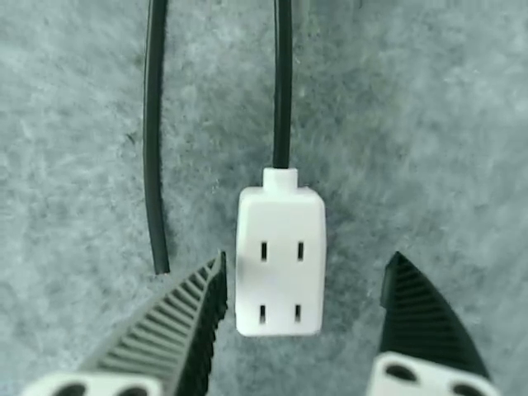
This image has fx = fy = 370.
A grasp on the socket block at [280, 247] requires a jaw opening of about 1.1 inches.
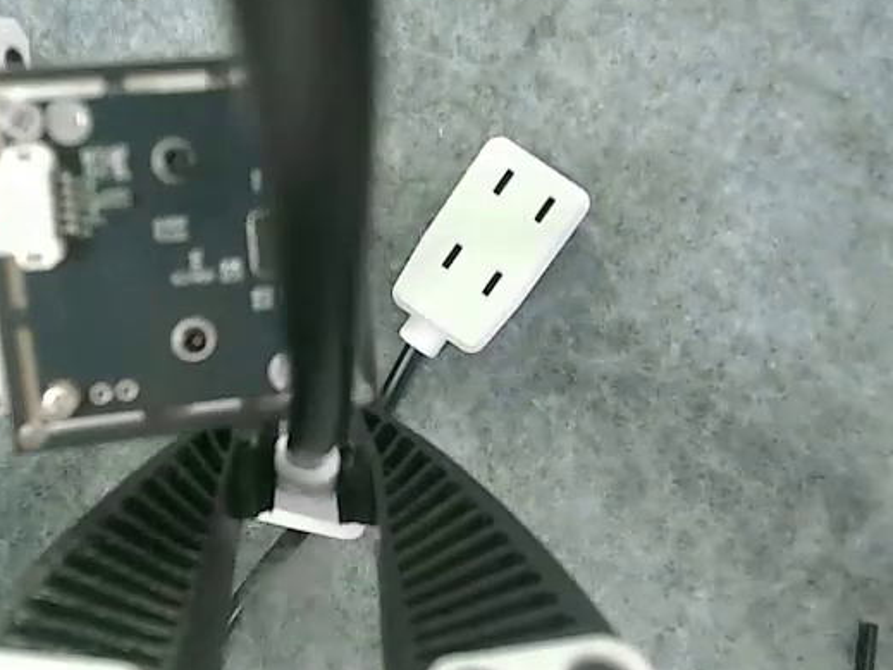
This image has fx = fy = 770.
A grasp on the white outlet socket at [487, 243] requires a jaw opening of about 1.2 inches.
